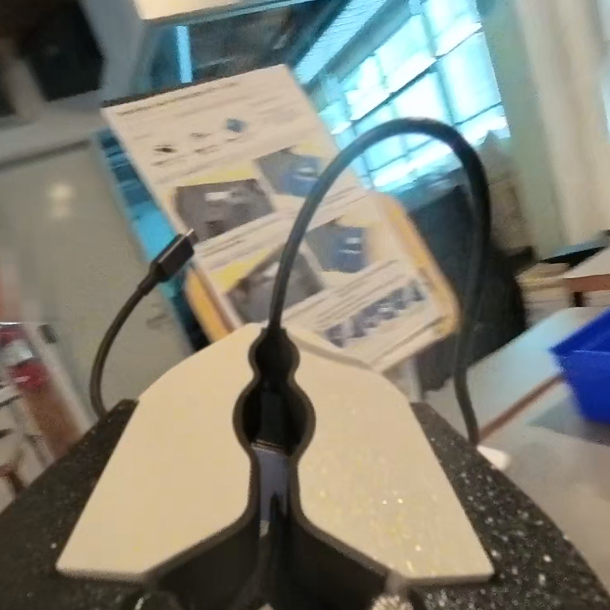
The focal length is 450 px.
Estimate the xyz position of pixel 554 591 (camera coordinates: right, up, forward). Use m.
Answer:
(0.034, -0.039, 0.060)

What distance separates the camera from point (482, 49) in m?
4.598

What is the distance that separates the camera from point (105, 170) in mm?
3730

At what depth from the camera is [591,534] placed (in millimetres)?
417

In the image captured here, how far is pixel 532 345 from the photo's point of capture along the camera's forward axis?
88.2cm

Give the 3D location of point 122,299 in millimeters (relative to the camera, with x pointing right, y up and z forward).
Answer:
(-1554, 22, 3698)

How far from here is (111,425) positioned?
84mm

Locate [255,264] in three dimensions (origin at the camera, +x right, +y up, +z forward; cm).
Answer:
(-6.5, 4.5, 56.1)

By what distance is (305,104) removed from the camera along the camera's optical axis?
2.264ft

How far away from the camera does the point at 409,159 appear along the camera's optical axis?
5.110m

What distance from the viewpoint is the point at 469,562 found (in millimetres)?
63

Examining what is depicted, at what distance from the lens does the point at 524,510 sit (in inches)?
2.85
